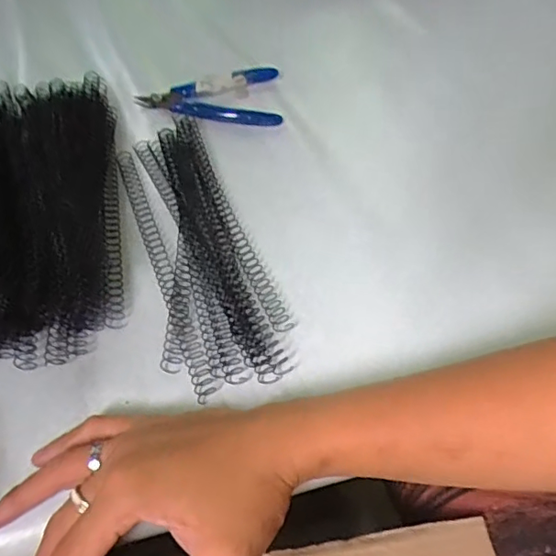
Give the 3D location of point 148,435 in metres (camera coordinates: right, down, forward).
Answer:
(-0.062, 0.075, 0.261)

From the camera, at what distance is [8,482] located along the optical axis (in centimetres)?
28.1

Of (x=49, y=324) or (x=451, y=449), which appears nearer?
(x=451, y=449)

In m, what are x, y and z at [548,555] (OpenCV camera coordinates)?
(0.188, 0.193, 0.381)

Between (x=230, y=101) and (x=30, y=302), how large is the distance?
0.810 ft

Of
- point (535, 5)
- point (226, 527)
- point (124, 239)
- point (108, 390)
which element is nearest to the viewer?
point (226, 527)

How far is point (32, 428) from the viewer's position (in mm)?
296

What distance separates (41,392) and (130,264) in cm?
9.7

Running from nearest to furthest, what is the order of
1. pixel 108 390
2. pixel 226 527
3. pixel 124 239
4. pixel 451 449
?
pixel 226 527 → pixel 451 449 → pixel 108 390 → pixel 124 239

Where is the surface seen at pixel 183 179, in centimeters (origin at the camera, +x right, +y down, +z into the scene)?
(-6.9, -7.3, 40.4)

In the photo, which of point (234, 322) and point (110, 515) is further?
point (234, 322)

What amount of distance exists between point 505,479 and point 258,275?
186 mm

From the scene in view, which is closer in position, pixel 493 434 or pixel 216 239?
pixel 493 434

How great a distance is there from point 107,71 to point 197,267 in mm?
227

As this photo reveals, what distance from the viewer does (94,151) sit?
405 mm

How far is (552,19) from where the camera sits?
0.72m

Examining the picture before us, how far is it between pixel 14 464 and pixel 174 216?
183 mm

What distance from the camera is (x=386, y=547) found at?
1.292ft

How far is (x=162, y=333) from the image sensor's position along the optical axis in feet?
1.09

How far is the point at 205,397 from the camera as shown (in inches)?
12.24

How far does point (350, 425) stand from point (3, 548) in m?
0.18

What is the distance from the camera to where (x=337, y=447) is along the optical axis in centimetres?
25.3

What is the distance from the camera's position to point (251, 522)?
0.23 metres
